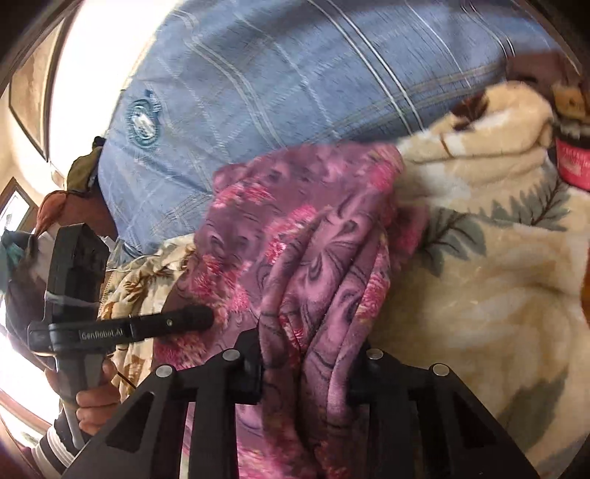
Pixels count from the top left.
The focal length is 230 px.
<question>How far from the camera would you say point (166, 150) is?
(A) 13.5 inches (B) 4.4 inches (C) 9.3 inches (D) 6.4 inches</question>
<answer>A</answer>
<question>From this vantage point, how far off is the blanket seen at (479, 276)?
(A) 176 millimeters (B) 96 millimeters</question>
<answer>B</answer>
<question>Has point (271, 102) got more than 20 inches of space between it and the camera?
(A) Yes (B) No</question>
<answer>B</answer>
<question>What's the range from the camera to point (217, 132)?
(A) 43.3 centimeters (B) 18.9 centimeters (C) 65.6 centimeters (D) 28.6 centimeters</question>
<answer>D</answer>
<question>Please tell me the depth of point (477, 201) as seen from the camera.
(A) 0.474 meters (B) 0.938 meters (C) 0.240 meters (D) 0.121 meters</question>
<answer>D</answer>
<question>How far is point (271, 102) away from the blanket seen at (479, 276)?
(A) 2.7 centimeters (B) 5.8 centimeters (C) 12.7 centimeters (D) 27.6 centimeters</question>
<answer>D</answer>
